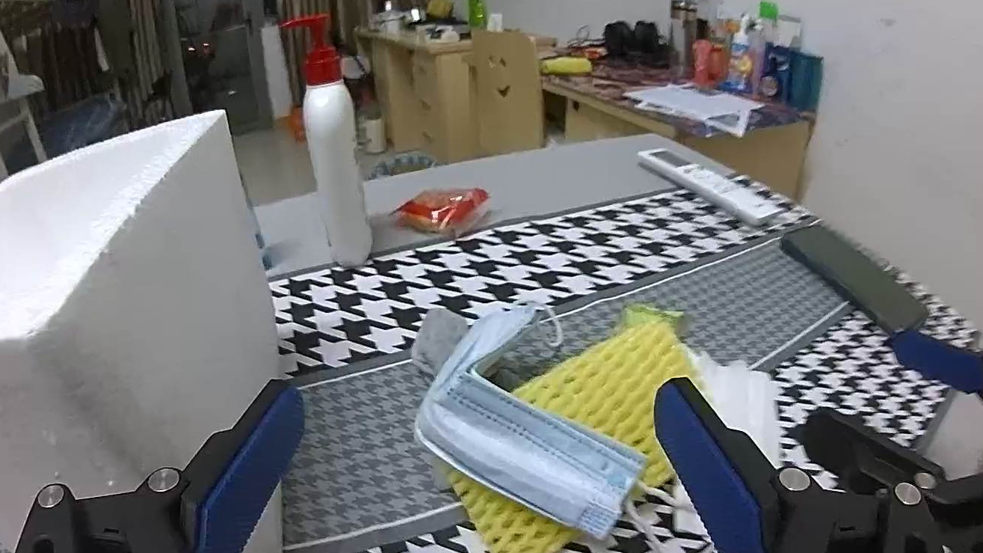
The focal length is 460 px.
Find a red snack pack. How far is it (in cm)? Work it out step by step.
Pixel: (443, 210)
Opposite edges: (396, 214), (482, 209)
Apparent span = √((482 - 396)² + (214 - 209)²) = 86 px
Actual span ≈ 7.9 cm
Distance = focal length · actual span / apparent span = 460 · 7.9 / 86 = 42.3 cm
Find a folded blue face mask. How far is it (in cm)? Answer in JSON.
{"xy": [525, 442], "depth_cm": 16.3}
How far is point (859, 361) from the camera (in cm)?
24.2
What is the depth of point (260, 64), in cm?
325.4
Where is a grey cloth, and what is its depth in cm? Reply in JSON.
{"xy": [443, 337], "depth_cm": 26.4}
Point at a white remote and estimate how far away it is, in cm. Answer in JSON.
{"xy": [719, 185], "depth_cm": 44.4}
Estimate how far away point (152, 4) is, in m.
2.490
